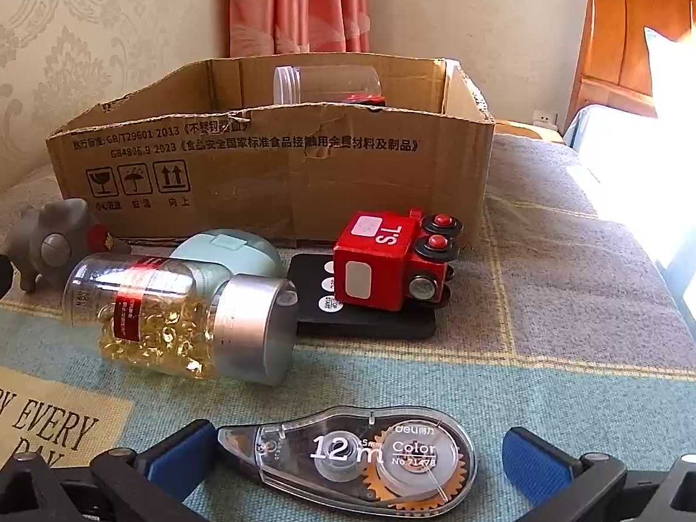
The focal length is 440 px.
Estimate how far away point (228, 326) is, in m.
0.142
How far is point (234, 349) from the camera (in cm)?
14.3
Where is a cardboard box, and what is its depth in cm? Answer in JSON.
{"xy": [193, 153], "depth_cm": 20.1}
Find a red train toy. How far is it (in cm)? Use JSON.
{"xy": [391, 258], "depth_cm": 17.1}
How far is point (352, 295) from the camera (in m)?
0.186
